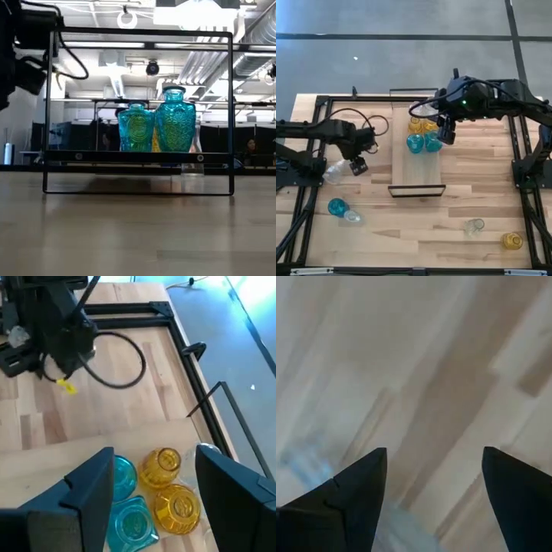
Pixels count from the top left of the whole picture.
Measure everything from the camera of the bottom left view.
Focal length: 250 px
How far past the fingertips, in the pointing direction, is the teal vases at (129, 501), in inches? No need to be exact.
Approximately 7 in

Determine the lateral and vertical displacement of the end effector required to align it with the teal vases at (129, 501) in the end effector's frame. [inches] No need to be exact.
1 in left and 7 in down

